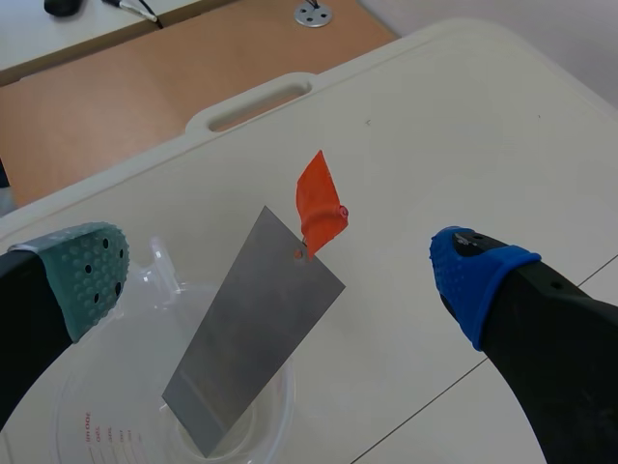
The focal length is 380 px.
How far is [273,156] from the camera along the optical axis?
1.039 feet

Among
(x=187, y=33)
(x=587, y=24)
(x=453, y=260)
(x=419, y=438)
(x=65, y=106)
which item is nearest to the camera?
(x=453, y=260)

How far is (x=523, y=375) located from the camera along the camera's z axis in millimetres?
80

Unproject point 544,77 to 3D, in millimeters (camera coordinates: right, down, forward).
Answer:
(226, -150, 367)

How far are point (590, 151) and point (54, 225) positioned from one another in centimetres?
44.7

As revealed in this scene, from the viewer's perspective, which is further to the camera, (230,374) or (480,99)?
(480,99)

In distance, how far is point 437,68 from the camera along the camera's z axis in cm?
36.8

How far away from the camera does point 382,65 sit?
36.6cm

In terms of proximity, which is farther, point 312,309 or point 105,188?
point 105,188

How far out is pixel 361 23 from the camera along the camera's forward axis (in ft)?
2.448

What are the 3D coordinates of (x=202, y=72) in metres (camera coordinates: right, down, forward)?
(-0.203, -0.284, 0.676)

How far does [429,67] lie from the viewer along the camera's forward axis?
369 mm

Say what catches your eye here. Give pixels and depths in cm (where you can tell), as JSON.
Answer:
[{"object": "metal plate", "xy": [253, 329], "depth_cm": 16.3}, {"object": "handle", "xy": [319, 205]}]

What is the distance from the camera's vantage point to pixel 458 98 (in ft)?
1.157

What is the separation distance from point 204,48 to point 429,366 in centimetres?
68.5

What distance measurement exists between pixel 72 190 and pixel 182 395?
0.620 feet

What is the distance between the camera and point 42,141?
0.604 m

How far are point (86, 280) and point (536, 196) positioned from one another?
0.324m
